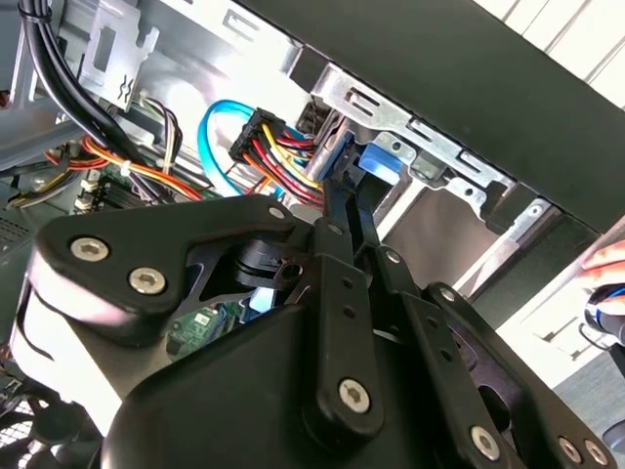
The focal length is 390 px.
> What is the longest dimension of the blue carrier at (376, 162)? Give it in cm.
1.7 centimetres
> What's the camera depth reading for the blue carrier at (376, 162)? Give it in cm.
14.9 centimetres
